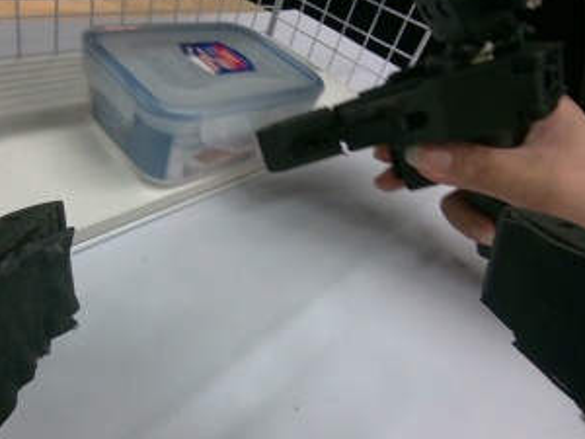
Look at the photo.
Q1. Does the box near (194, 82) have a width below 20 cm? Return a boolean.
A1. true

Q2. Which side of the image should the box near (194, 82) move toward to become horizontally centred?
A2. right

